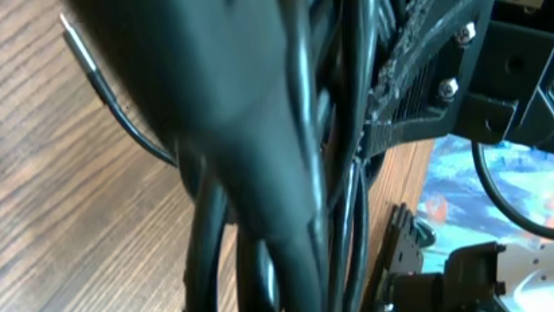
| sensor-to-spot at pixel (x=78, y=214) distance | 31.0 centimetres. |
| the spot at pixel (x=503, y=113) range from camera | 17.0 centimetres. |
| the spot at pixel (x=15, y=94) depth estimate | 30.2 centimetres. |
